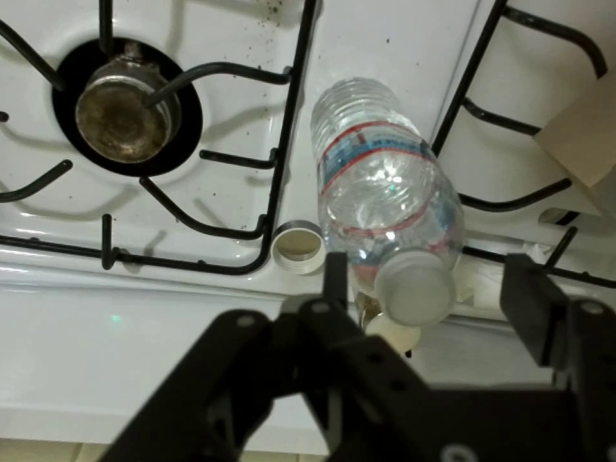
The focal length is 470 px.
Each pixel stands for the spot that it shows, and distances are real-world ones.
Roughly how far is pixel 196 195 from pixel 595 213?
0.33 metres

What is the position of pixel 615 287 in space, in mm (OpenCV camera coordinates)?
(275, 51, 404)

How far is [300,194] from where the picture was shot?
36.5cm

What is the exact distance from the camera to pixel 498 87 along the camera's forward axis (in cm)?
31.5

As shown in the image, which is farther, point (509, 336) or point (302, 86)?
point (509, 336)

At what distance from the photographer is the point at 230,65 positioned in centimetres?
28.4

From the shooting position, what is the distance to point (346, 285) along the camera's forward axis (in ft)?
0.45

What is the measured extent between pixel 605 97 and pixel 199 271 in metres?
0.31

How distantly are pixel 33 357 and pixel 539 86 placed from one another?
40.4 cm

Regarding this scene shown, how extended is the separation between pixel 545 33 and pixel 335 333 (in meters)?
0.25

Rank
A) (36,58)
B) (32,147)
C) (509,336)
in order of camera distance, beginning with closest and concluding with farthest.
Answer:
1. (36,58)
2. (32,147)
3. (509,336)

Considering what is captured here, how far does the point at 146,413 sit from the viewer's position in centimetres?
8.8

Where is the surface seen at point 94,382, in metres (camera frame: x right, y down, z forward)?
(-0.151, 0.107, 0.344)

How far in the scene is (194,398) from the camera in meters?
0.09

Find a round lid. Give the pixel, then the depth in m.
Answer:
[298,246], 0.385 m

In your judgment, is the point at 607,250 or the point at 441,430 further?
the point at 607,250

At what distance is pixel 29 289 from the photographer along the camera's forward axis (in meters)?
0.39

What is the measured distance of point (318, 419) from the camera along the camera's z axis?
0.12 m
